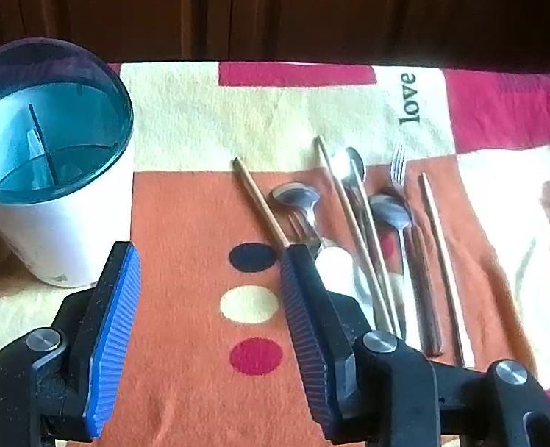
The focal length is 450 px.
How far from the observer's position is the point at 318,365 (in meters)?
0.087

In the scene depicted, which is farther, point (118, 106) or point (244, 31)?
point (244, 31)

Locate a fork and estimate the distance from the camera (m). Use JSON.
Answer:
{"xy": [398, 165], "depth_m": 0.425}

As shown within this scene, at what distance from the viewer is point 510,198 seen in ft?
1.399

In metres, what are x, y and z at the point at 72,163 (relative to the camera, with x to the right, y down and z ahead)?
(-0.136, -0.038, 0.282)

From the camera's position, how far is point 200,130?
1.324 ft

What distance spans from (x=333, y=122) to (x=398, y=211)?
0.359 ft

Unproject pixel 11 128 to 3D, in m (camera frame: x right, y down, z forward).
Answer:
(-0.184, -0.063, 0.274)

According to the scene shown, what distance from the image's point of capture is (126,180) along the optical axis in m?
0.268

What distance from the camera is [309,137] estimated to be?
424mm

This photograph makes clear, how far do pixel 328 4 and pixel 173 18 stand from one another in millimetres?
293

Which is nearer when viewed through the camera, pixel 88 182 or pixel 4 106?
pixel 88 182

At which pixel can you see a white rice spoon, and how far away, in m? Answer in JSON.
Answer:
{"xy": [336, 264], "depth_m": 0.348}

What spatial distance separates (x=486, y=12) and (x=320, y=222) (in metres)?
0.755

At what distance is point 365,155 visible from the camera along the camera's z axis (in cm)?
43.2

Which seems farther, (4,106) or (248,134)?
(248,134)

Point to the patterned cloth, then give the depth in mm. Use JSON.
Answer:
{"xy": [200, 403], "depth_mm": 274}

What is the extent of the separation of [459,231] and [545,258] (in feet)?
0.319

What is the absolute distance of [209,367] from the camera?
291mm

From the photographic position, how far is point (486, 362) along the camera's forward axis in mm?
312
